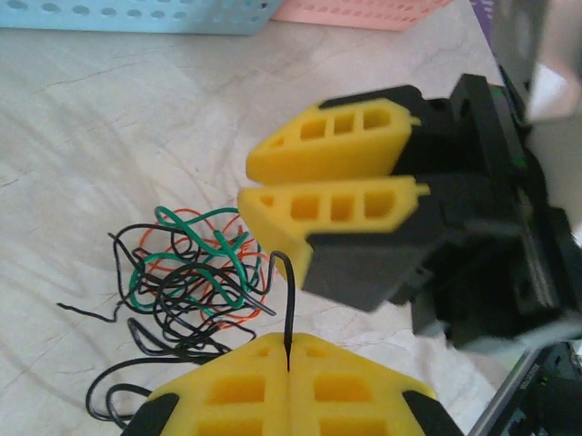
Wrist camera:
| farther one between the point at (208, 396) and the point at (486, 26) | The point at (486, 26) |
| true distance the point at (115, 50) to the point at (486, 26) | 0.546 meters |
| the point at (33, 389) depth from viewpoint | 0.174 meters |
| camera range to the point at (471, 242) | 0.104 meters |
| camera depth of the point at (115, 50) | 0.229 meters |
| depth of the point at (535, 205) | 0.106 meters |
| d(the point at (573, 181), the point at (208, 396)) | 0.108 meters |
